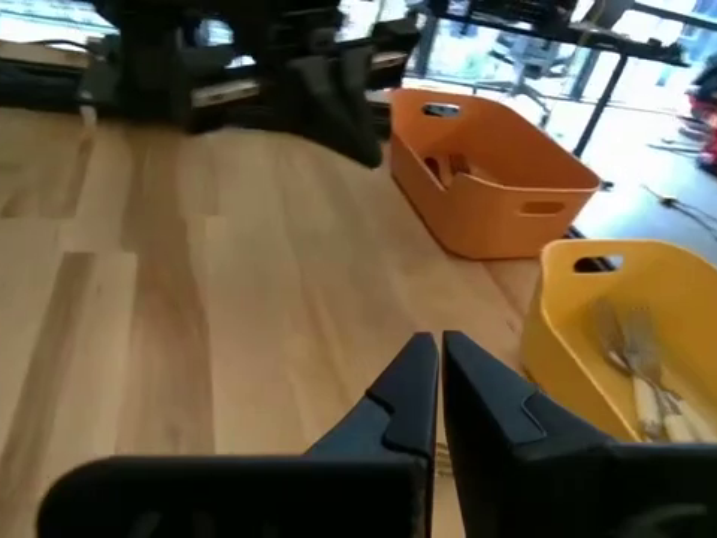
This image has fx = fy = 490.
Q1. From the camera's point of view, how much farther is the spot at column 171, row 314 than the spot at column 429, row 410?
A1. 234 mm

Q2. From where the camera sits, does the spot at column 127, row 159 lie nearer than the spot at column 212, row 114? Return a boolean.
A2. false

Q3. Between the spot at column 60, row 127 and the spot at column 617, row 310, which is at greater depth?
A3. the spot at column 60, row 127

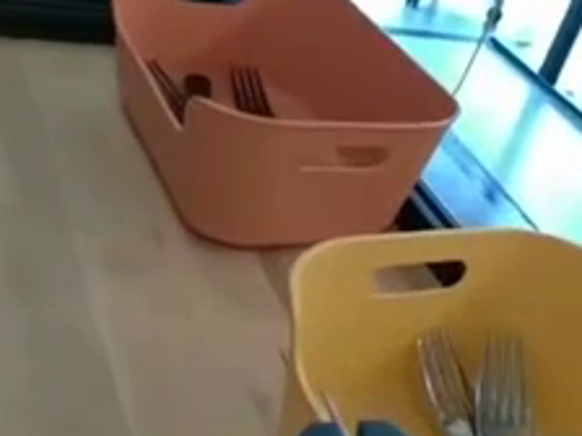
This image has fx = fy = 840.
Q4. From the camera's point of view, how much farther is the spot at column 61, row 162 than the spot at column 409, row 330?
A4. 100 mm

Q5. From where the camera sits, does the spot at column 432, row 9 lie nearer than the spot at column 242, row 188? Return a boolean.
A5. false

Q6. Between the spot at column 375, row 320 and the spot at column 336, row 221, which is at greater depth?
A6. the spot at column 336, row 221

